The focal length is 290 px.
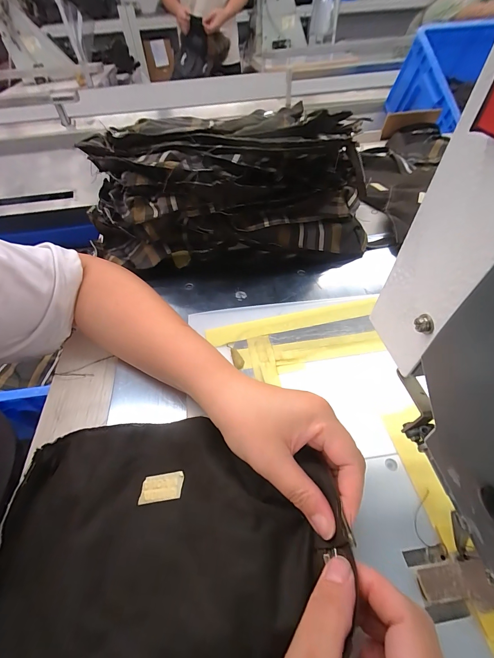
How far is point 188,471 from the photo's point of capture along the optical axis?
0.224 m

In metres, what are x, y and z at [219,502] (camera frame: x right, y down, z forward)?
(-0.019, 0.116, 0.196)

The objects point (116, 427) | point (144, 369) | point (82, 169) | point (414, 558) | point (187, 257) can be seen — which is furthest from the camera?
point (82, 169)

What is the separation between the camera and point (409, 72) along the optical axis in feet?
2.624

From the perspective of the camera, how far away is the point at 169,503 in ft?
0.706

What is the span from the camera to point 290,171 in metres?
0.340

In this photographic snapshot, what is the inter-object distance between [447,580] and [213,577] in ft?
0.480

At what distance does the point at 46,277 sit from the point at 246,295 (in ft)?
0.688

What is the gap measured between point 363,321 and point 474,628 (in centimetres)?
23.1

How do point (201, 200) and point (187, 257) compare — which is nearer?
point (201, 200)

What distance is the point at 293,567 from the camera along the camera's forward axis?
6.85 inches

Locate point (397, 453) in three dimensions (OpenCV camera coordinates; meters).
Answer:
(0.122, 0.101, 0.239)

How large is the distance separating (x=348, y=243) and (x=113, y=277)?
29.5 cm

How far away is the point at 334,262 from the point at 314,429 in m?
0.263

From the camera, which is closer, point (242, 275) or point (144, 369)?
point (144, 369)

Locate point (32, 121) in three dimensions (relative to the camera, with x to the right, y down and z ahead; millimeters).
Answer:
(-702, -681, 904)

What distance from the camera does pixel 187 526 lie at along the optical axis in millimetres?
201

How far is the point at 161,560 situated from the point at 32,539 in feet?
0.318

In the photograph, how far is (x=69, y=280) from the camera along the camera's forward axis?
277 mm

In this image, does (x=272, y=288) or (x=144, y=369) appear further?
(x=272, y=288)

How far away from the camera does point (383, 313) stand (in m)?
0.153

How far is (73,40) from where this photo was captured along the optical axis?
55.55 inches

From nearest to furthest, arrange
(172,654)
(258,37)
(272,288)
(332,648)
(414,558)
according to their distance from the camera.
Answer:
1. (332,648)
2. (172,654)
3. (414,558)
4. (272,288)
5. (258,37)
